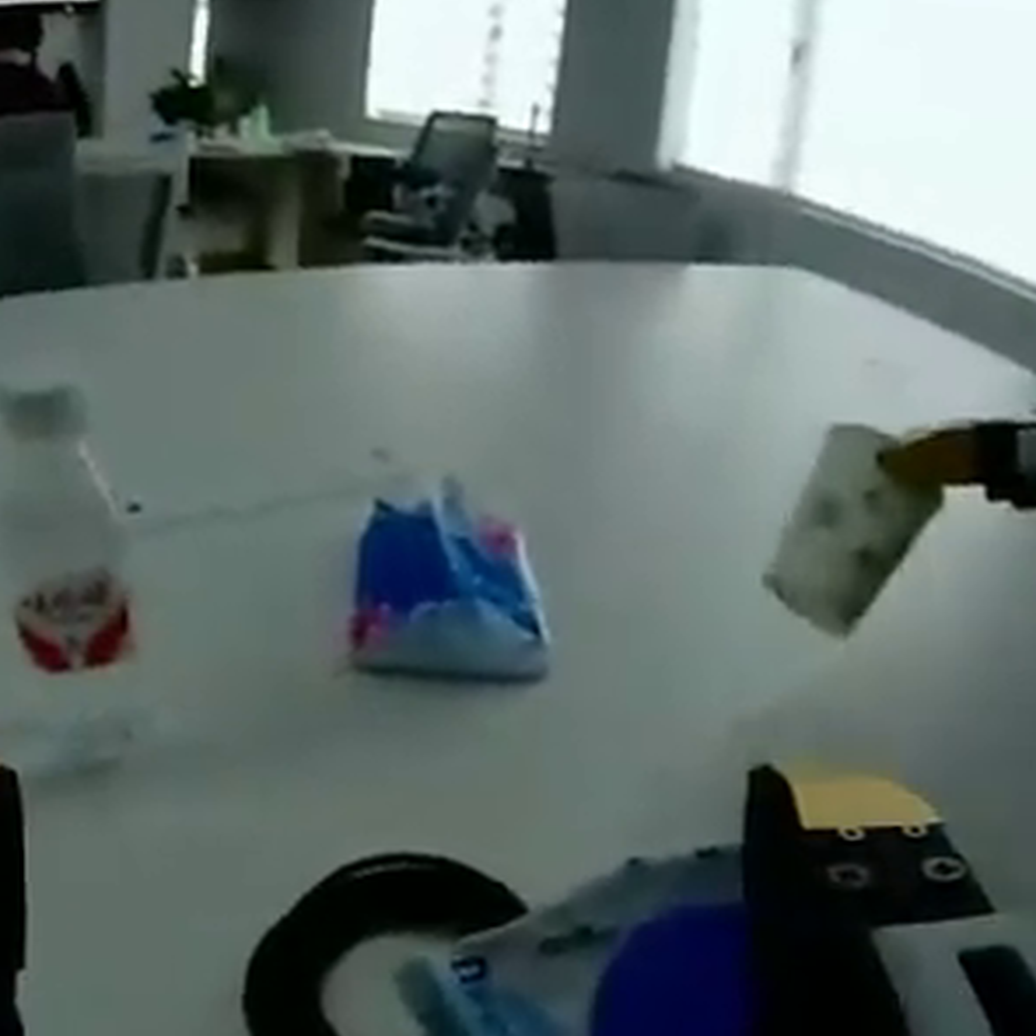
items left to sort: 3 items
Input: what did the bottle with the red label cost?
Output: Can't tell the price of the bottle from a photo.
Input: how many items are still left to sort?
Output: There are 3 items left to sort.
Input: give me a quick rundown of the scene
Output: It's an office-like room with a big pale table up front holding a clear bottle, a blue and white package and a black ring-shaped object. A gripper at the right is next to a light patterned cylinder, and another black and yellow gripper part shows at lower right. Behind the table there are chairs, a desk with a plant and bright windows.
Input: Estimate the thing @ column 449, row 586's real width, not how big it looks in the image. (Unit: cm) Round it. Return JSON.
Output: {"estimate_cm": 10}
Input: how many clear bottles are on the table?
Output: just one
